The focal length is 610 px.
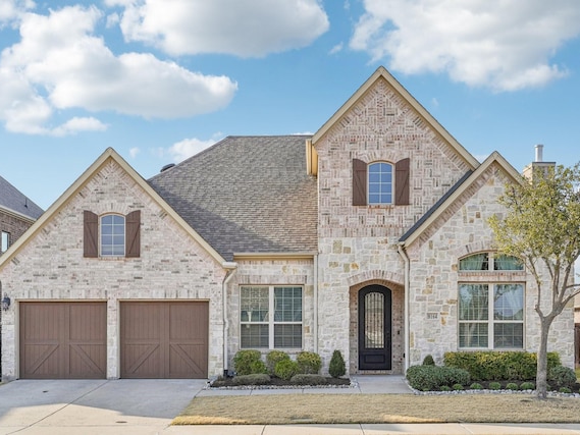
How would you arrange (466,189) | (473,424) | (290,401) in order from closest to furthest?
(473,424)
(290,401)
(466,189)

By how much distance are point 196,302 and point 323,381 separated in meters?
4.22

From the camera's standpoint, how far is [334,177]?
17291 mm

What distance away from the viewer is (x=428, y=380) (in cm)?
1453

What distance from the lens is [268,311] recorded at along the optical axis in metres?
17.5

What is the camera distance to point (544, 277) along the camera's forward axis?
53.6 ft

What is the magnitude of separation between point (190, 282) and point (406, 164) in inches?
272

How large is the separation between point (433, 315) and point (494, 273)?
201 centimetres

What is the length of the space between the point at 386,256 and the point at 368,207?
4.80 ft

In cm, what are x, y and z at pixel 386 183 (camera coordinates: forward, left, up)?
(1738, -276, 96)

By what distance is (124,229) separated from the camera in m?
17.1

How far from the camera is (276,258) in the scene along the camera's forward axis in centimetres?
1739

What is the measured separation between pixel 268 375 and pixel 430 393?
4259 millimetres

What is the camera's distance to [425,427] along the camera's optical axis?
11.3 meters

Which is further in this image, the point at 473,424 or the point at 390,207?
the point at 390,207

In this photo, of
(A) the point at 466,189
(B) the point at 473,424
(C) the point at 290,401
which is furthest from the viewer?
(A) the point at 466,189

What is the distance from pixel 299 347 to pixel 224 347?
84.9 inches

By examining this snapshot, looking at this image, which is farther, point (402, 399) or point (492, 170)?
point (492, 170)

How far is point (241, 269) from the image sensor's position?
57.0ft

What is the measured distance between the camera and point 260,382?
616 inches

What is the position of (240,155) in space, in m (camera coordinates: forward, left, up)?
(21.19, 1.74, 2.17)

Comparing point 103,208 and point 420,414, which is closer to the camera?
point 420,414

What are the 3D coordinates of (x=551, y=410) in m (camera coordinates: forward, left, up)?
(12.45, -5.34, -3.93)
